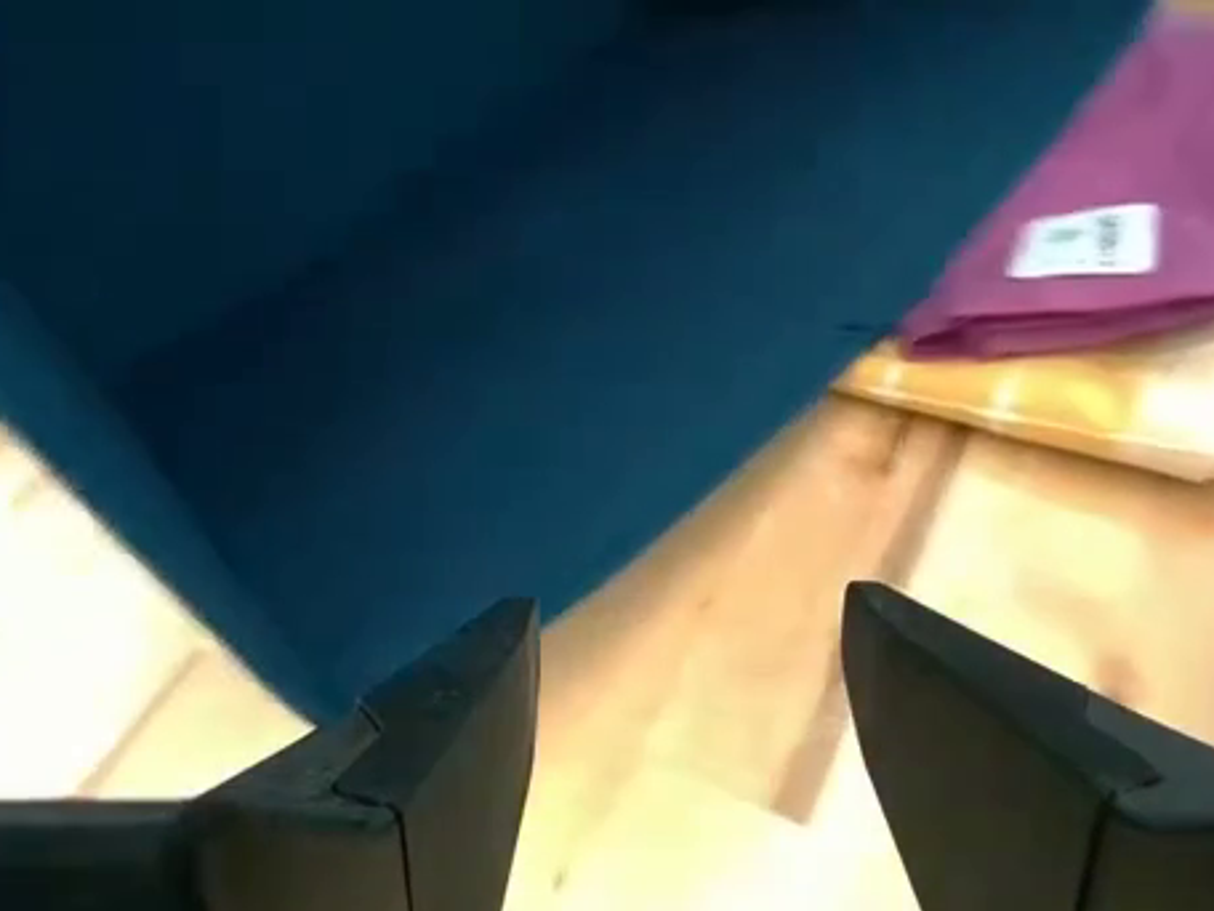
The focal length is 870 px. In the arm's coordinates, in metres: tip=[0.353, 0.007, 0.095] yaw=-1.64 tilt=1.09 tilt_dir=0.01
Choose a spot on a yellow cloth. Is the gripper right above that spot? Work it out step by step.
Yellow cloth: at (1162, 414)
Spot straight below the gripper: (730, 886)
Gap right in the picture ≈ 0.118 m
Gap up in the picture ≈ 0.099 m
Picture right, in the arm's axes = (cos(yaw), sin(yaw)) = (cos(-1.64), sin(-1.64)) = (-0.069, -0.998)
Picture up, in the arm's axes = (-sin(yaw), cos(yaw)) = (0.998, -0.069)
Move = gap right × picture right + gap up × picture up = 0.118 × (-0.069, -0.998) + 0.099 × (0.998, -0.069) = (0.091, -0.125) m
Goal = tip + move = (0.353, 0.007) + (0.091, -0.125) = (0.444, -0.118) m
Length of the move = √(0.091² + (-0.125)²) = 0.155 m
Lined up (within 0.02 m)? 0.155 ≥ 0.02, so no
